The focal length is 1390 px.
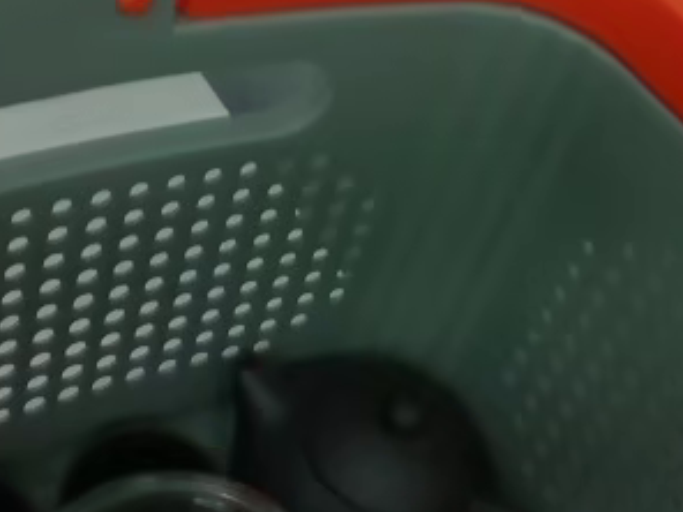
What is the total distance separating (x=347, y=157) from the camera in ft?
1.247

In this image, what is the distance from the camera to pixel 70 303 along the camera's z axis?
37.6 cm

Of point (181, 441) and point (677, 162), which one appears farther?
point (181, 441)

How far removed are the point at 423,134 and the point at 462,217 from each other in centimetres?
3.4

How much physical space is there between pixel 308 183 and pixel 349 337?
0.077 meters

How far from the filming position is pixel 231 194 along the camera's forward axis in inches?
14.78

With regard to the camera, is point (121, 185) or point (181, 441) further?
point (181, 441)

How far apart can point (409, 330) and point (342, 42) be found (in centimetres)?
12.5

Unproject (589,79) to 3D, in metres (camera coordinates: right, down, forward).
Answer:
(0.065, -0.046, 0.361)

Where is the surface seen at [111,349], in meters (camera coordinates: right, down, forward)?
(-0.065, 0.026, 0.400)

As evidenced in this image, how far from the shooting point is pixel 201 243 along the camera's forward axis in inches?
15.09

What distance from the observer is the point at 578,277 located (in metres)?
0.386

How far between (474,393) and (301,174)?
10.6 centimetres

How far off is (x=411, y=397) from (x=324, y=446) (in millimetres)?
31

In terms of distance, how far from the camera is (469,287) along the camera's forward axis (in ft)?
1.399

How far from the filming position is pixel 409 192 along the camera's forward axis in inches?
15.60

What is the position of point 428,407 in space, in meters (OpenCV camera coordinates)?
(0.025, 0.044, 0.412)

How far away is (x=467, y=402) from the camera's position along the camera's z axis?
447mm

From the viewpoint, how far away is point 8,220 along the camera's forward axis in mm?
345

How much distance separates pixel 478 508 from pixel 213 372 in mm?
90

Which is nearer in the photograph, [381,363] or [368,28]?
[368,28]
